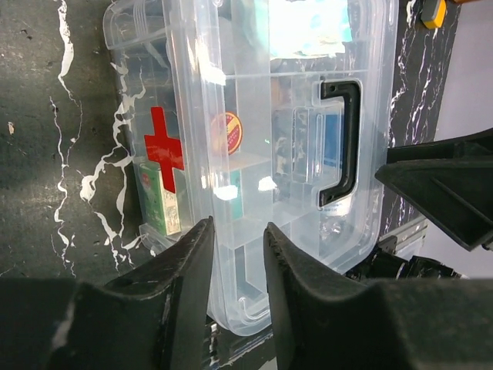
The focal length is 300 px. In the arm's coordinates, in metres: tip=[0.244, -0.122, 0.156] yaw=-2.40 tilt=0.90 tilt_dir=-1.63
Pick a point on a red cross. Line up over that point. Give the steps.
Red cross: at (163, 148)
Going straight down, the gripper lands at: (218, 216)
Error right in the image ≈ 0.002 m
Error up in the image ≈ 0.029 m
Image right, in the arm's axes = (cos(yaw), sin(yaw)) = (cos(-2.40), sin(-2.40)) = (-0.737, -0.675)
Image up, in the arm's axes = (-sin(yaw), cos(yaw)) = (0.675, -0.737)
Move = error right · image right + error up · image up = 0.002 · (-0.737, -0.675) + 0.029 · (0.675, -0.737) = (0.018, -0.023) m
Target = tip + move = (0.244, -0.122) + (0.018, -0.023) = (0.262, -0.145) m
Length of the move = √(0.018² + (-0.023)²) = 0.029 m
Lined up to begin with (within 0.02 m)? 0.029 ≥ 0.02, so no
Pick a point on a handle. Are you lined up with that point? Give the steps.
Handle: at (348, 90)
Going straight down, the gripper lands at: (218, 216)
Error right in the image ≈ 0.098 m
Error up in the image ≈ 0.065 m
Image right, in the arm's axes = (cos(yaw), sin(yaw)) = (cos(-2.40), sin(-2.40)) = (-0.737, -0.675)
Image up, in the arm's axes = (-sin(yaw), cos(yaw)) = (0.675, -0.737)
Move = error right · image right + error up · image up = 0.098 · (-0.737, -0.675) + 0.065 · (0.675, -0.737) = (-0.028, -0.114) m
Target = tip + move = (0.244, -0.122) + (-0.028, -0.114) = (0.216, -0.236) m
Length of the move = √((-0.028)² + (-0.114)²) = 0.117 m
Lined up (within 0.02 m)? 0.117 ≥ 0.02, so no
